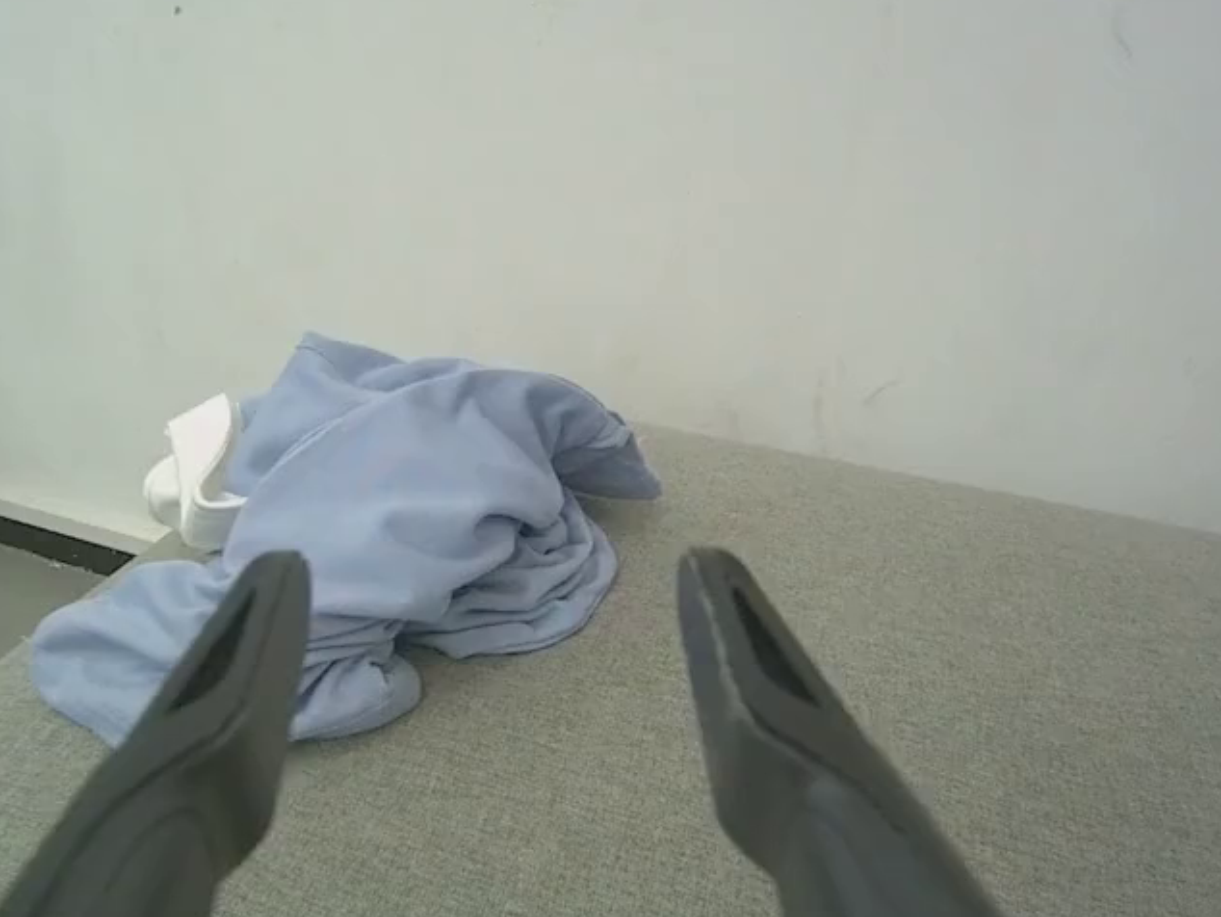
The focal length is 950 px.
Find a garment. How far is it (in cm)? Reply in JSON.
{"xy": [420, 532], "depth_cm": 32.2}
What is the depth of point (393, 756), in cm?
31.7
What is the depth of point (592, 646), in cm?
36.0
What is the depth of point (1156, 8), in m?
0.50
